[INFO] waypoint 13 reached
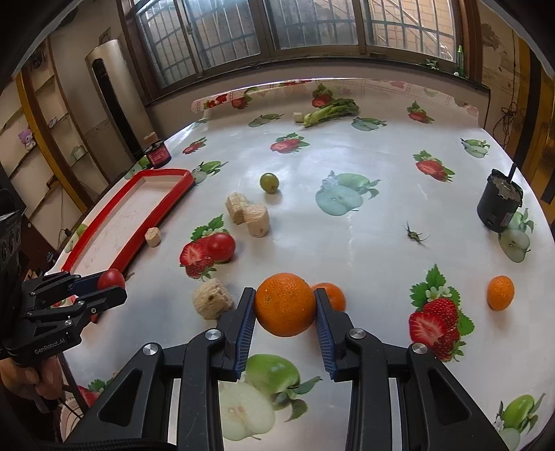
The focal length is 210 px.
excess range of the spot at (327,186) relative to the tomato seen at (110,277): 12.6 centimetres.
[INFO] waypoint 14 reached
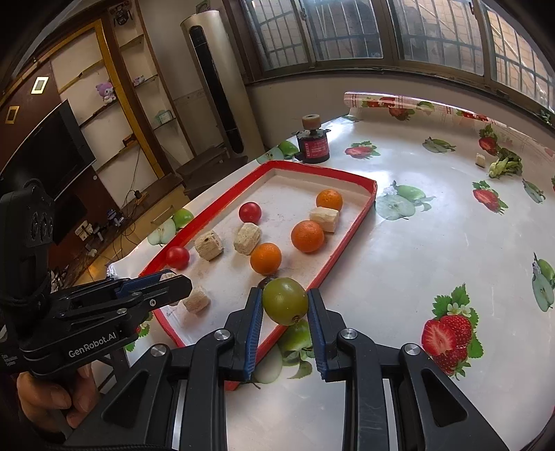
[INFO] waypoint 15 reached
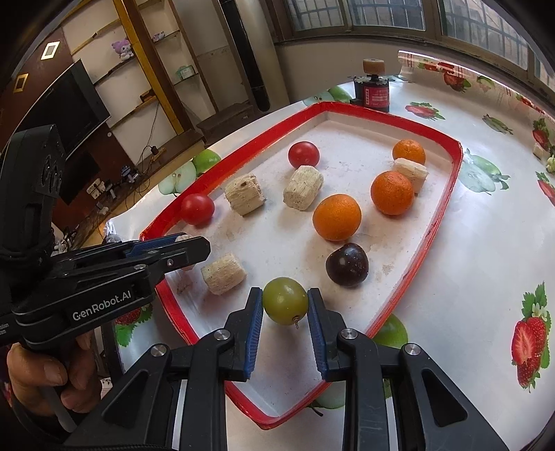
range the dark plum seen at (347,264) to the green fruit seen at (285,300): 4.5 centimetres.
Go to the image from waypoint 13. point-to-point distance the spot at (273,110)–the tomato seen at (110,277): 57.4 centimetres.
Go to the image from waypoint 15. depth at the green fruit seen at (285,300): 10.6 centimetres.
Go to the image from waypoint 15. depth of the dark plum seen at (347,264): 12.5 centimetres.
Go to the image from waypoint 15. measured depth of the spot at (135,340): 13.2 centimetres.
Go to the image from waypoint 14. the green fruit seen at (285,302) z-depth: 10.5 centimetres.
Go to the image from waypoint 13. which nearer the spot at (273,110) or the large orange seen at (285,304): The large orange seen at (285,304).
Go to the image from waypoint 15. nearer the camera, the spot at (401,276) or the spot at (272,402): The spot at (272,402).
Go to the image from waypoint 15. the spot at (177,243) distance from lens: 13.5 centimetres.
